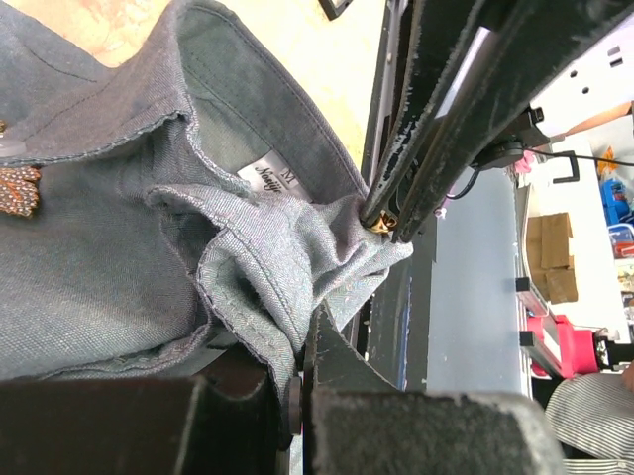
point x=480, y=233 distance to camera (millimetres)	661
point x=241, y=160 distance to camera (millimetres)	184
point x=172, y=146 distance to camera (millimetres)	94
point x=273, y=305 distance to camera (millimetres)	90
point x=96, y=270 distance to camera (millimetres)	133
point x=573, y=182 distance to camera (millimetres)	2178
